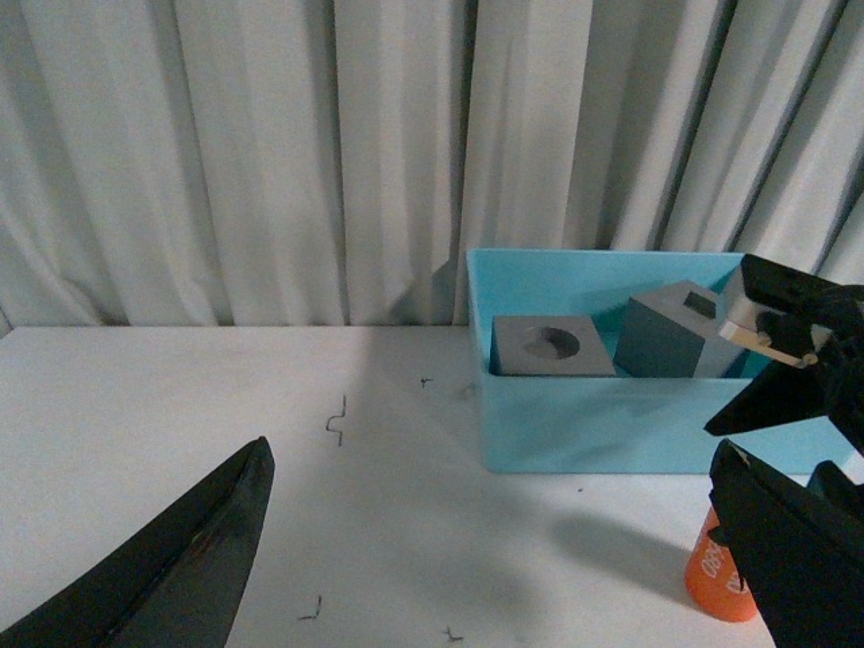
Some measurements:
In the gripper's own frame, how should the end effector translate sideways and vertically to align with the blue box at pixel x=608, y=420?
123 mm to the right and 189 mm down

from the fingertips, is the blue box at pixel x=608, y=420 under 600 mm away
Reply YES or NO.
YES

